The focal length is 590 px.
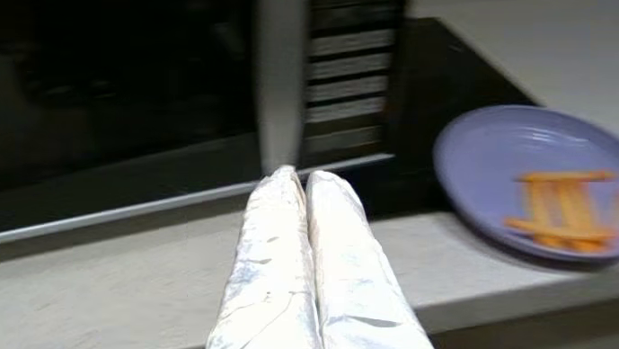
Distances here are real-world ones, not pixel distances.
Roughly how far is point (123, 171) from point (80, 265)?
8.2 cm

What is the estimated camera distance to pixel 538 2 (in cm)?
93.2

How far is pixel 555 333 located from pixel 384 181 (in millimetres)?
204

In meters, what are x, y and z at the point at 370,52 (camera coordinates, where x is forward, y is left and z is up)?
(0.478, -0.047, 0.094)

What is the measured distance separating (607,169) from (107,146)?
17.90 inches

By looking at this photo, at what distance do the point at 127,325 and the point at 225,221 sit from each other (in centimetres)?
13.1

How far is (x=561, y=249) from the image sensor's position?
49.1 centimetres

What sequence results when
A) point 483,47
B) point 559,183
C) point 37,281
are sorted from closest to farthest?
point 37,281
point 559,183
point 483,47

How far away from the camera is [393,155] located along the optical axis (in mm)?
585

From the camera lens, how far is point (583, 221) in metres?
0.53

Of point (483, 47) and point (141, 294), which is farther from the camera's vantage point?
point (483, 47)

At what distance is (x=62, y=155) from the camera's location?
42.9cm

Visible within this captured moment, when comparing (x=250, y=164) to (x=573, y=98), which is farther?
(x=573, y=98)

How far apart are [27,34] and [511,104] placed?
1.649 ft

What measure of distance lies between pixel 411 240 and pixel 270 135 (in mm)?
148

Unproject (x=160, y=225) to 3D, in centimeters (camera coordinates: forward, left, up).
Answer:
(48.9, 12.7, -4.3)

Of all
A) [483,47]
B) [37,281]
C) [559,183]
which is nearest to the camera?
[37,281]

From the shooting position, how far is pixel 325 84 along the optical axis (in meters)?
0.48

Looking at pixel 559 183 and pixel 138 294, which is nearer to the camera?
pixel 138 294

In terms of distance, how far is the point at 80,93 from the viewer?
40.7 centimetres

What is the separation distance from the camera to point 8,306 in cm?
40.7

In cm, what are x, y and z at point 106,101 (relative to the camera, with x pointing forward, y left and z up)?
(41.7, 14.7, 5.3)

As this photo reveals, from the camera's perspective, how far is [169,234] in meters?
0.48
